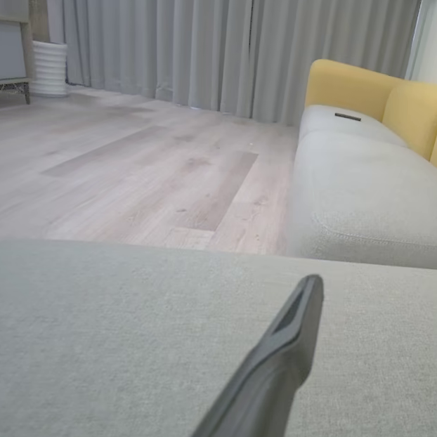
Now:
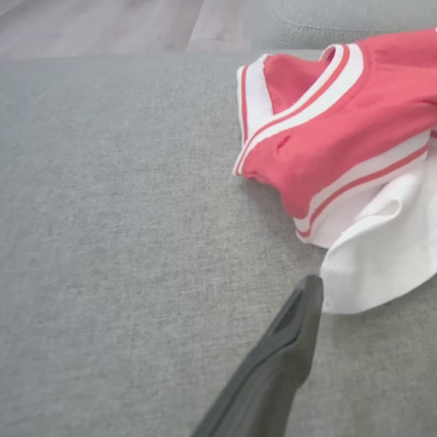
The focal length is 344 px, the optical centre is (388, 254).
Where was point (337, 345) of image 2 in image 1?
out of view
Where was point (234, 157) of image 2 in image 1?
hidden
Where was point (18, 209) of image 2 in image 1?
[160, 395]
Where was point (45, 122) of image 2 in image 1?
[171, 321]
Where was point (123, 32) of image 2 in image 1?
[178, 187]
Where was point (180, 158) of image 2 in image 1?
hidden
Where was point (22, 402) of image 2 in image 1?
out of view
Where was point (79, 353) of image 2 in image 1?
out of view
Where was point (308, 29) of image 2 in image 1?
[340, 235]
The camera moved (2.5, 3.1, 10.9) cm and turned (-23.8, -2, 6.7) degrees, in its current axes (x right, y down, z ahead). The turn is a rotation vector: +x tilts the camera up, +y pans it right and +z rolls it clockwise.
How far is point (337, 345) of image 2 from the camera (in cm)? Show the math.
Match in image 1: out of view, so can't triangulate
Depth by eye ≈ 12.4 cm
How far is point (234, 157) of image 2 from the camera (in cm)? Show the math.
Match in image 1: hidden, so can't triangulate
Depth by eye ≈ 17.8 cm
